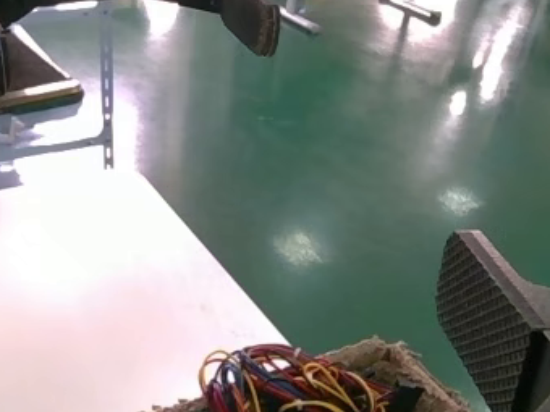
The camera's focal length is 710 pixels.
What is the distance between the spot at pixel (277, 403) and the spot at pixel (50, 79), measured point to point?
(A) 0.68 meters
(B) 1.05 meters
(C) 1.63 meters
C

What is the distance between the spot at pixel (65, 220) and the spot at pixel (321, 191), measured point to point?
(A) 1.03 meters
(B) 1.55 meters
B

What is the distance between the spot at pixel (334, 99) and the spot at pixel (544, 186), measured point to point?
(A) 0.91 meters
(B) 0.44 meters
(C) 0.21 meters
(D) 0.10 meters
A

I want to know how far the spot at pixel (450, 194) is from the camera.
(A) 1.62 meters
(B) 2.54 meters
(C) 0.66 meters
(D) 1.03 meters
B

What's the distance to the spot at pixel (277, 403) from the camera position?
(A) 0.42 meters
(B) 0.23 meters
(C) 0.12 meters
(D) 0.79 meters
A

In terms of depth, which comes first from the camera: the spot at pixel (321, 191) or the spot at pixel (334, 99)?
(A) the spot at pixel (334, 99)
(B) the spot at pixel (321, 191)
B

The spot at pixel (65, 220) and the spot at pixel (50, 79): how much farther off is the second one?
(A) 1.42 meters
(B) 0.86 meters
B

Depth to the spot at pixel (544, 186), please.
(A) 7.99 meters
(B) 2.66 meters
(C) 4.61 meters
B

